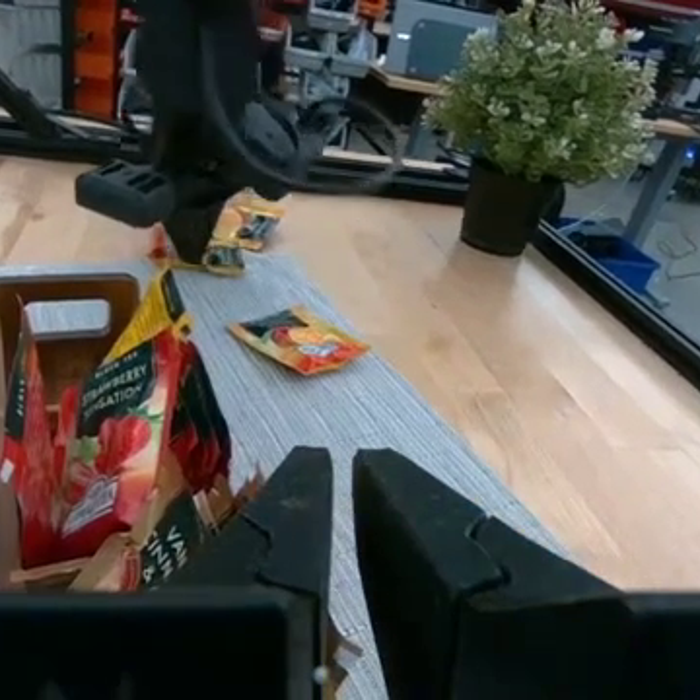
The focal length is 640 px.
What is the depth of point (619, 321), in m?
0.530
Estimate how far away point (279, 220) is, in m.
0.576
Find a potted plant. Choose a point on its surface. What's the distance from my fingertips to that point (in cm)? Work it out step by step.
Where the fingertips would meet: pixel (343, 463), depth ~ 10.9 cm
Potted plant: pixel (537, 107), depth ~ 50.0 cm
Forward = object depth - fingertip depth = 50.0 - 10.9 = 39.1 cm
Right of the fingertips ~ 19.2 cm
Down from the fingertips ~ -21.5 cm
Straight-line distance = sqrt(forward**2 + right**2 + down**2) = sqrt(39.1**2 + 19.2**2 + (-21.5)**2) = 48.6 cm
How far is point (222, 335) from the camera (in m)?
0.407
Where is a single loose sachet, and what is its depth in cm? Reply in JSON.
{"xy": [300, 341], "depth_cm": 40.7}
